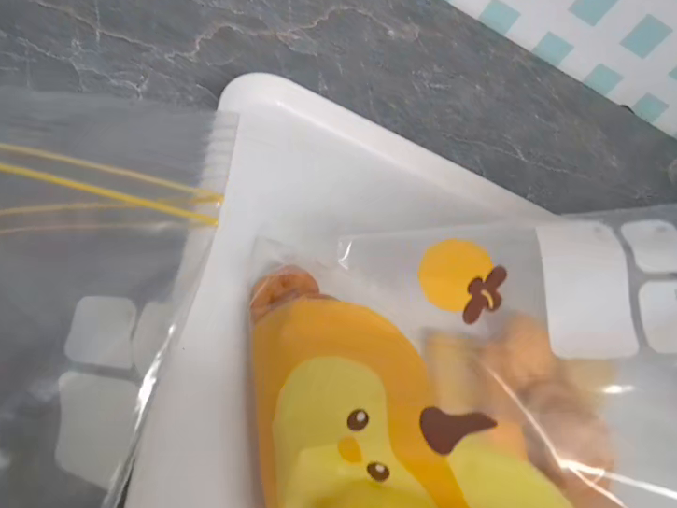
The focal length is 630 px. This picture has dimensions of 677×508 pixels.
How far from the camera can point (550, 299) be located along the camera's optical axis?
8.14 inches

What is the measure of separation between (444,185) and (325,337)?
0.174 metres

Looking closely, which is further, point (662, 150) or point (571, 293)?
point (662, 150)

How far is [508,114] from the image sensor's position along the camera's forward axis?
1.534 ft

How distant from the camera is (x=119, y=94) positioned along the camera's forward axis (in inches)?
11.41

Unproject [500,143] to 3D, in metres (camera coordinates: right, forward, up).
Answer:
(0.107, 0.443, 0.068)

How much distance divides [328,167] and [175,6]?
11.6 cm

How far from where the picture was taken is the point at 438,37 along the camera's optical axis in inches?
18.53

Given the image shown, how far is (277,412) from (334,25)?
0.884 ft

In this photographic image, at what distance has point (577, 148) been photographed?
0.496 meters

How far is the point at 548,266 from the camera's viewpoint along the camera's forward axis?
0.210m

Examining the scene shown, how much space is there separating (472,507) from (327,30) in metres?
0.297

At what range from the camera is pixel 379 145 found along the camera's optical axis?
1.179 ft

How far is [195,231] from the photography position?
267mm

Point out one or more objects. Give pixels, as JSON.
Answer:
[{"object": "ziploc bag", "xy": [643, 503]}]

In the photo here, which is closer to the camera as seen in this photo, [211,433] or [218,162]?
[211,433]

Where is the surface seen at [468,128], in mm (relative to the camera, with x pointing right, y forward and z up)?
(83, 431, 76)

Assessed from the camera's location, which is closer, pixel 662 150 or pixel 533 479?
pixel 533 479
